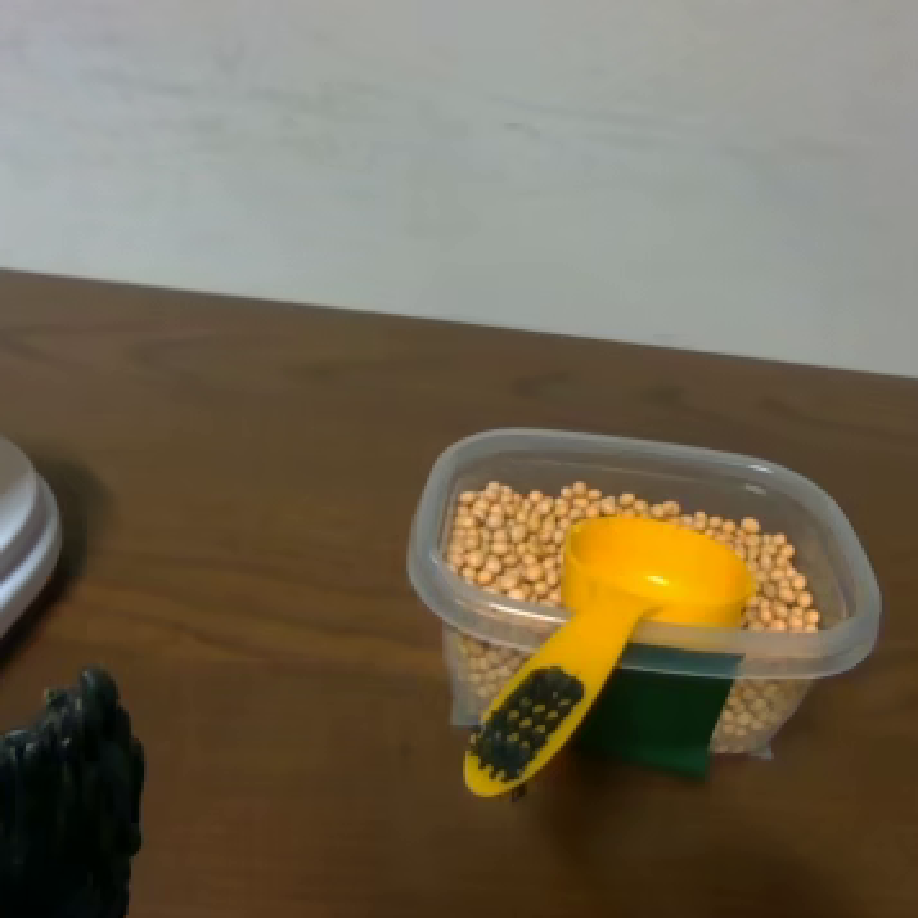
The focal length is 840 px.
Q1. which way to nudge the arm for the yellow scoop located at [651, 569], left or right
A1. Right

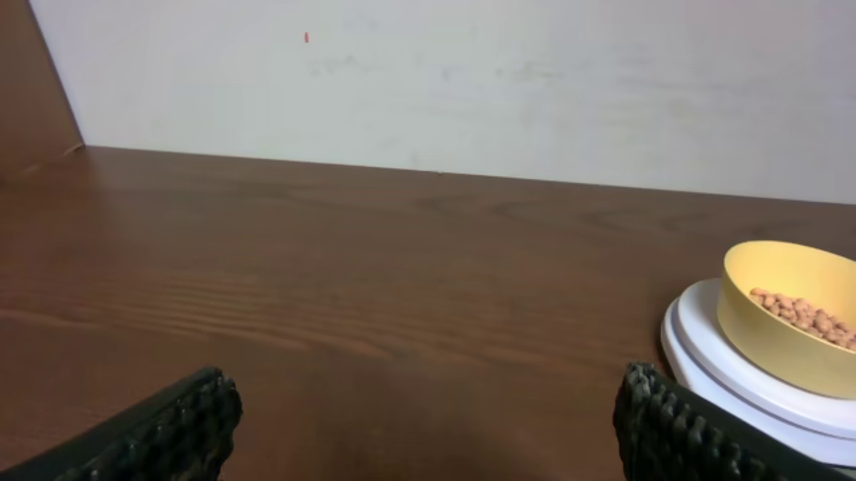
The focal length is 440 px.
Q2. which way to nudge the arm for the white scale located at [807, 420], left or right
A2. Right

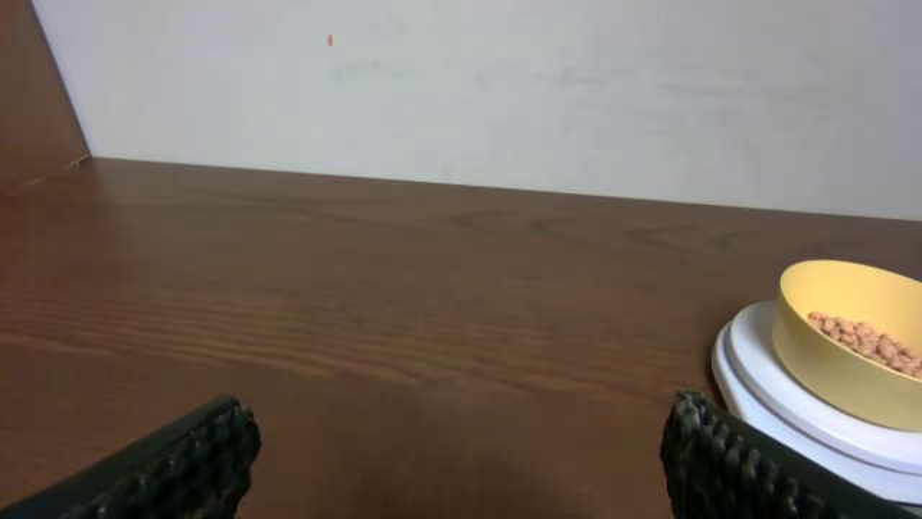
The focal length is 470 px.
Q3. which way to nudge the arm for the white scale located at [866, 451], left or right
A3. Right

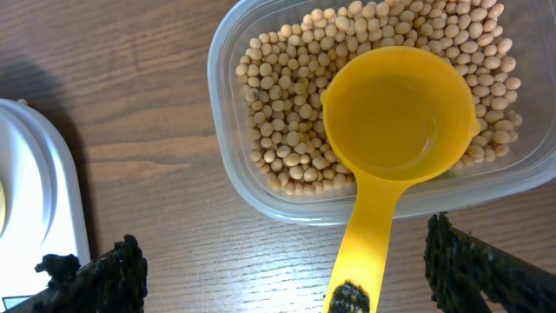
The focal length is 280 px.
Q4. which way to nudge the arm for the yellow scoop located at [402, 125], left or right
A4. Right

